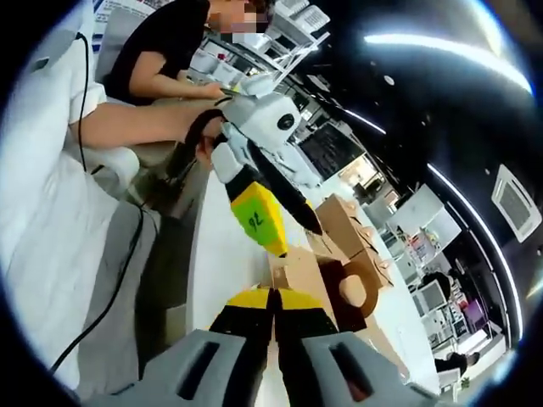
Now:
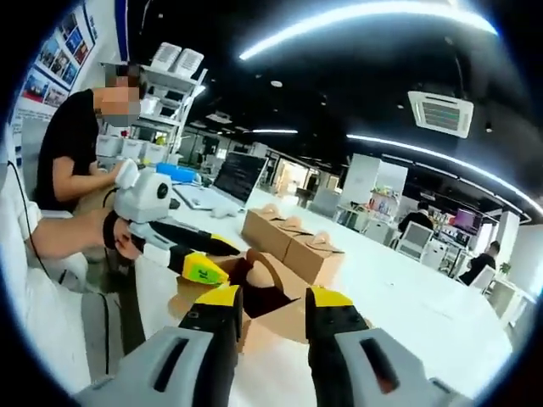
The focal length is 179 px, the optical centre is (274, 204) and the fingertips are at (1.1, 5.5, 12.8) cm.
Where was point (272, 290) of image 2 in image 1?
[355, 310]
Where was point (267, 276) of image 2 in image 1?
[359, 296]
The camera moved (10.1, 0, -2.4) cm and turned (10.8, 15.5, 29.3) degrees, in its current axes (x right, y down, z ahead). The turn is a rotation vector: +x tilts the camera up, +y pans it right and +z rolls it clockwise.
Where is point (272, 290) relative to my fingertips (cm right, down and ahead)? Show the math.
Same point in image 1: (355, 310)
Lens distortion: too large to triangulate
Depth ≈ 18.0 cm
Right of the camera ≈ -0.1 cm
Down from the camera ≈ 9.5 cm
From the fingertips = (right, down, depth) − fingertips = (-0.1, 9.5, 18.0) − (1.1, 5.5, 12.8) = (-1.2, 4.0, 5.2) cm
If I closed now, would that point be between the fingertips? no
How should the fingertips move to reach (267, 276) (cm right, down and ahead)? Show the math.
Same point in image 1: (359, 296)
Lens distortion: too large to triangulate
Depth ≈ 18.8 cm
Right of the camera ≈ -0.7 cm
Down from the camera ≈ 8.1 cm
From the fingertips = (right, down, depth) − fingertips = (-0.7, 8.1, 18.8) − (1.1, 5.5, 12.8) = (-1.8, 2.6, 6.0) cm
If I closed now, would that point be between the fingertips? no
